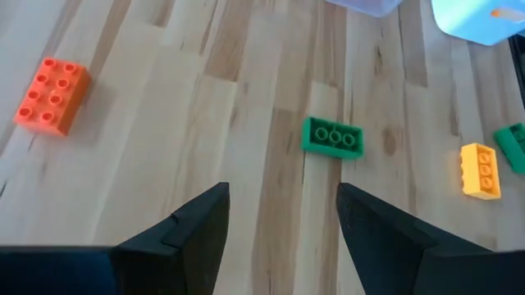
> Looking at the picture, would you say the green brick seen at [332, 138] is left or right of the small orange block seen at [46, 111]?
Right
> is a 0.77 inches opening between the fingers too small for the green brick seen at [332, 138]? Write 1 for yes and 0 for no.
1
